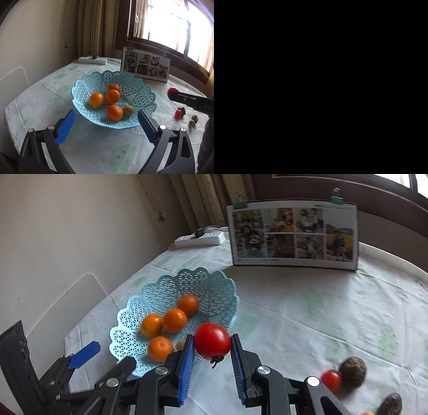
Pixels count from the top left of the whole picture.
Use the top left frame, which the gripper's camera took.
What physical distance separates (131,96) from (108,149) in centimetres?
17.1

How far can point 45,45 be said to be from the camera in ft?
1.527

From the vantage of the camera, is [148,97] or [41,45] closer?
[148,97]

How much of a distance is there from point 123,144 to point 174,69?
86.7cm

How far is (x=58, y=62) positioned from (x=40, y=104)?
603 mm

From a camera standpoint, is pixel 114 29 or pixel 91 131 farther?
pixel 114 29

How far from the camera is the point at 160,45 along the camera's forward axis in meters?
0.670

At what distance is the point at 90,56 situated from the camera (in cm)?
61.1

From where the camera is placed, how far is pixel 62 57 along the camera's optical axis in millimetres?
687

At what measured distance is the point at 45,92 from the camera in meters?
0.242

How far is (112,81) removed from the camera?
0.289 meters

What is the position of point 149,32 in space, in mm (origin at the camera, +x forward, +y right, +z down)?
(717, 515, -662)

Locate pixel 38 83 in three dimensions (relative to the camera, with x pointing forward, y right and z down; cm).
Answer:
(28.2, -31.0, -2.2)

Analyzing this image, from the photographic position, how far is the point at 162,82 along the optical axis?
381 millimetres

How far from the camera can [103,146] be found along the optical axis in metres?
0.133

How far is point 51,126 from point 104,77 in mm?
239

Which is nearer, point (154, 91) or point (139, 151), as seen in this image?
point (139, 151)
